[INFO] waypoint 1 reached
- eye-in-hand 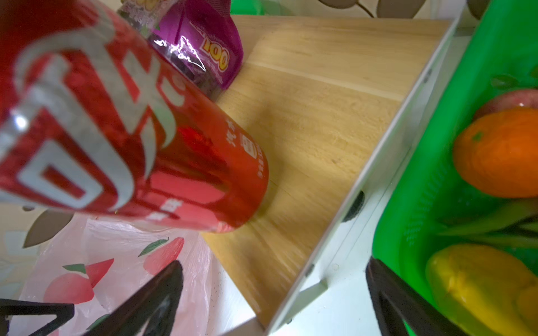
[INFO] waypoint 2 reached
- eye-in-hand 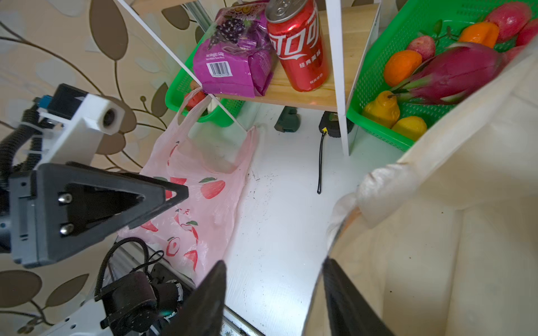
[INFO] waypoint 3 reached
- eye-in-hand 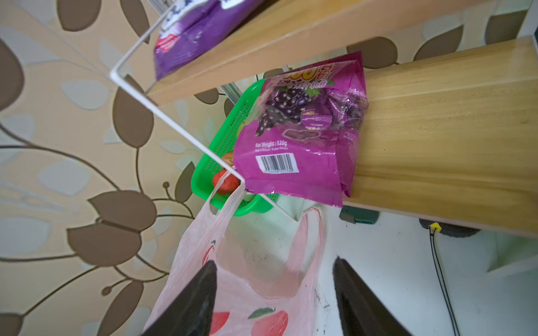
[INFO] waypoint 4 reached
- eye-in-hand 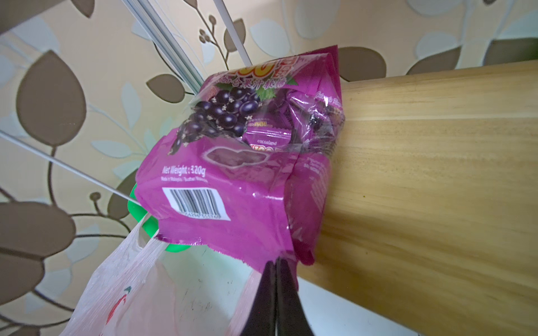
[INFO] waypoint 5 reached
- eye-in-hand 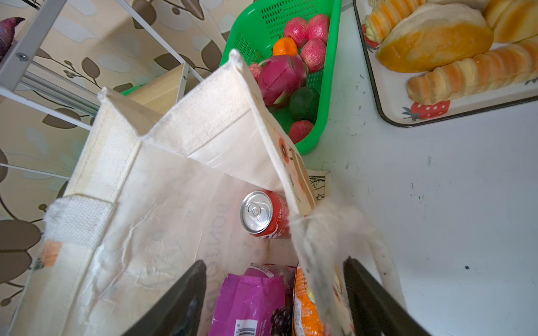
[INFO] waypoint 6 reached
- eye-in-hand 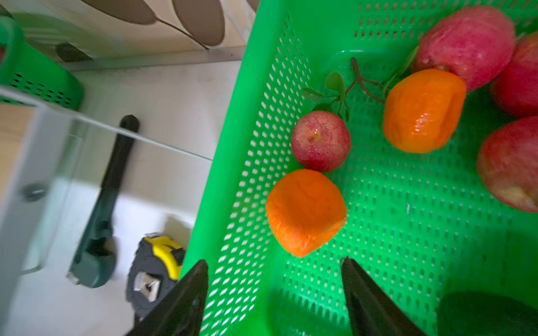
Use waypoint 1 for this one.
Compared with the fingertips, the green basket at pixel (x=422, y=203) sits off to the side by 126mm right.
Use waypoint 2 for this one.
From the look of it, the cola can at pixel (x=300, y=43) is 229mm from the camera.
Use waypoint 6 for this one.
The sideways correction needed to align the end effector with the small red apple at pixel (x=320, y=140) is 39mm right.
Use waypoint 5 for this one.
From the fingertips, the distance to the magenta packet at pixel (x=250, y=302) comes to 139mm.
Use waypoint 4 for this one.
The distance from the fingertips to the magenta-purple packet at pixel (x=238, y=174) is 49mm.
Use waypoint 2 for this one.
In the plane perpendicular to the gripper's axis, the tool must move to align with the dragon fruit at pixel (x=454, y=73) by 300mm right and 72mm up.
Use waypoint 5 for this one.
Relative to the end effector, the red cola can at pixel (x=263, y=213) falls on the left.
